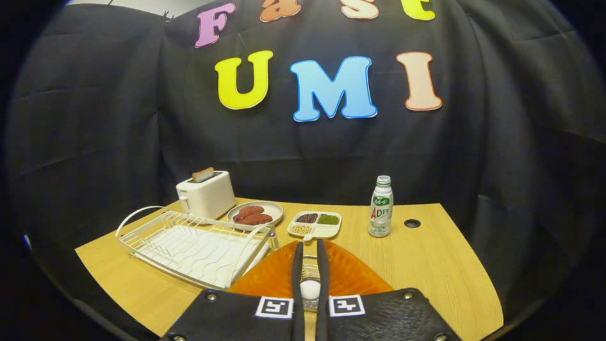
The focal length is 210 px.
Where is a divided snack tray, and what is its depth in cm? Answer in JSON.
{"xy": [322, 231], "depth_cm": 56.9}
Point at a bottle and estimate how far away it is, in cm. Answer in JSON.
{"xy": [382, 196], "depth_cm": 49.8}
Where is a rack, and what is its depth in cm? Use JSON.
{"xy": [196, 247], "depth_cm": 46.2}
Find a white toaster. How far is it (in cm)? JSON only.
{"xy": [205, 197], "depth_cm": 62.5}
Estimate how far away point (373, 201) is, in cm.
51.5
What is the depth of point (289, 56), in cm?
76.9
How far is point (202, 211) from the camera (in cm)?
60.5
